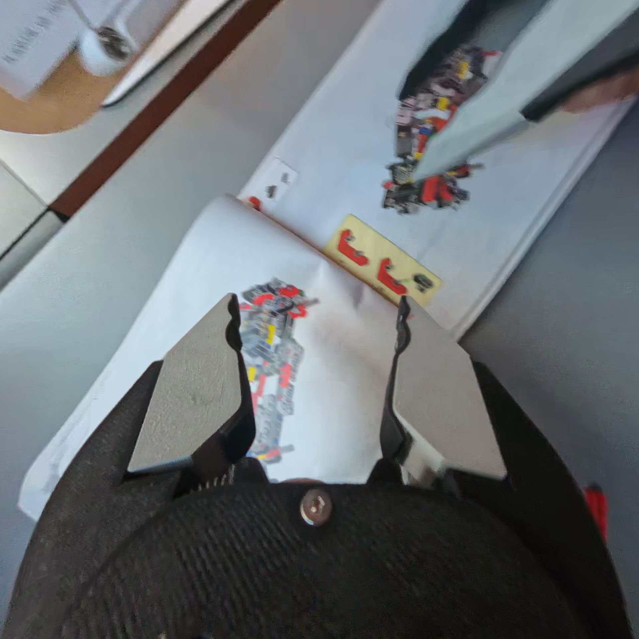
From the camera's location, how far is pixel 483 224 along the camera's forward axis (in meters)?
0.196

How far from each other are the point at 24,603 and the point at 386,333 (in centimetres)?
16.1

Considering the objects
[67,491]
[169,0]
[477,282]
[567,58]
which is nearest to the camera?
[67,491]

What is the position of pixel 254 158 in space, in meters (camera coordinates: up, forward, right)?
(0.124, 0.206, -0.050)

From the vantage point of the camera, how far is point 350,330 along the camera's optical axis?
0.171m

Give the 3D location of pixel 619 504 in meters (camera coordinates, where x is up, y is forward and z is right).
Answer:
(-0.130, 0.189, 0.211)

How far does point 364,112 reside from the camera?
0.663 feet

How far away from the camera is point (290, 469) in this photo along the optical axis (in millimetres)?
171

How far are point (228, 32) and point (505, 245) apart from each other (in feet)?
0.884

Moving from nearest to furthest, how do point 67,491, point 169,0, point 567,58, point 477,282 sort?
point 67,491 < point 567,58 < point 169,0 < point 477,282

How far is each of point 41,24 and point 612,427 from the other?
0.404 meters

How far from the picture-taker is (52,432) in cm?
20.1

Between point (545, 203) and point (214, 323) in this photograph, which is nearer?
point (214, 323)

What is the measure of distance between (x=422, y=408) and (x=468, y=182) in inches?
7.67

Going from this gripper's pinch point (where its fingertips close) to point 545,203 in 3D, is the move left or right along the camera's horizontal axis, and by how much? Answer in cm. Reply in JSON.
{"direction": "right", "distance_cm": 16.6}

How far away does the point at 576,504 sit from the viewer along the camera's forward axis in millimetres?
54

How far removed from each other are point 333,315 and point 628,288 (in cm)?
21.7

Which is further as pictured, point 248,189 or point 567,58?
point 248,189

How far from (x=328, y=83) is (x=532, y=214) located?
0.181 meters

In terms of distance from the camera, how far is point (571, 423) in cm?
19.2

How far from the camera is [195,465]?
0.200 ft

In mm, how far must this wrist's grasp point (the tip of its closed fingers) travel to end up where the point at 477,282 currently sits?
123

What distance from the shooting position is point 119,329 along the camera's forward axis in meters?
0.203

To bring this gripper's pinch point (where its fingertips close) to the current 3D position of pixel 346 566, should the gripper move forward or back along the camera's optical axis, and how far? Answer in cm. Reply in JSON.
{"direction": "back", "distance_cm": 10.9}

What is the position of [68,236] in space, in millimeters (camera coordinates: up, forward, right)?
(64, 207, -194)

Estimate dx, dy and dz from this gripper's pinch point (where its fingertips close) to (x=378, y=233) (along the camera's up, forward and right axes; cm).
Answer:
(4.8, 4.5, 4.4)
